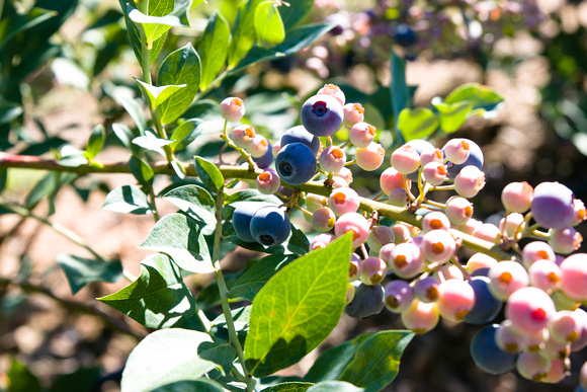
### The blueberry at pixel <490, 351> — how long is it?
Around 1.4 centimeters, longest side.

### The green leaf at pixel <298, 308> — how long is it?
Around 4.9 centimeters, longest side.

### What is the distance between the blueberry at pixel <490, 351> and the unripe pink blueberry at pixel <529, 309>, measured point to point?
Straight line: 2.7 centimeters.

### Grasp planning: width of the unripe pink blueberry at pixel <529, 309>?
1.3 centimeters

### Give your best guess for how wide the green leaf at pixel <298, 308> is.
It measures about 2.3 centimeters.

